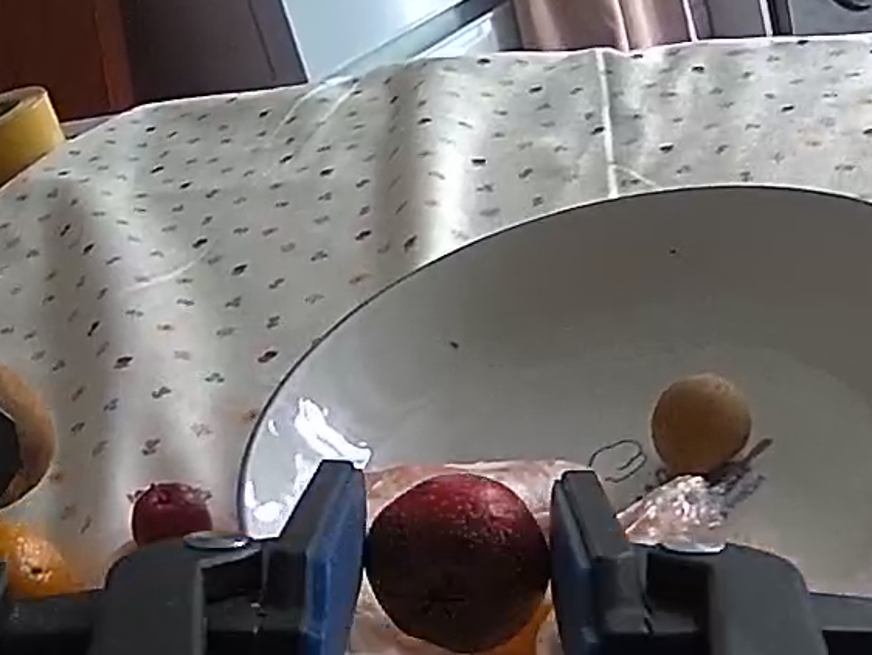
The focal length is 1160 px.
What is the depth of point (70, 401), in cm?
42.4
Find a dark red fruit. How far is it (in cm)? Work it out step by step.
Location: (461, 559)
Opposite edges: (412, 488), (507, 640)
Apparent size = sqrt((507 - 412)**2 + (640 - 488)**2) = 179 px
True size ~ 2.0 cm
Distance from the camera = focal length * true size / apparent size = 1160 * 2.0 / 179 = 13.0 cm
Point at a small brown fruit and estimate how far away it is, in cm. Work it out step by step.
Location: (703, 419)
Opposite edges: (652, 425), (751, 425)
Apparent size = 751 - 652 = 99 px
True size ~ 2.6 cm
Distance from the camera = focal length * true size / apparent size = 1160 * 2.6 / 99 = 30.5 cm
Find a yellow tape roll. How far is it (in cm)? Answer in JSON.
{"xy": [5, 132], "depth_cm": 65.6}
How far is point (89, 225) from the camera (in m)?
0.55
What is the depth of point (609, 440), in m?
0.32
